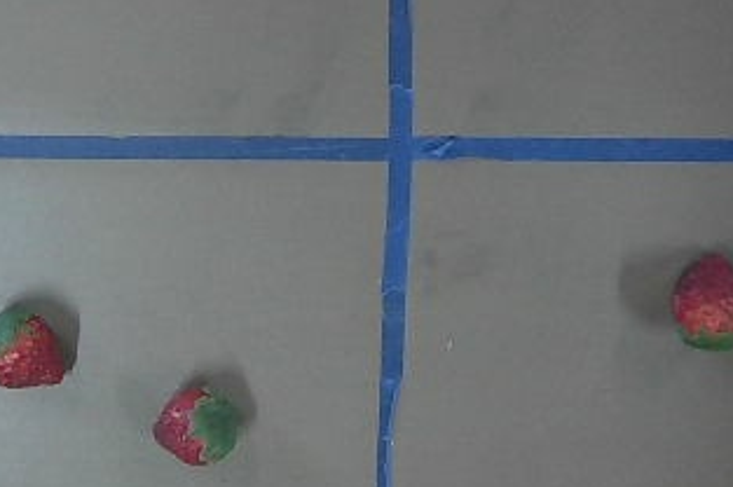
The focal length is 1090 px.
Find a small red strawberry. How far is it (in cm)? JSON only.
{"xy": [710, 298], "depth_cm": 44.3}
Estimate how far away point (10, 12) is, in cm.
44.8
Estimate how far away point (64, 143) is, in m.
0.46
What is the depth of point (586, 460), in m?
0.48
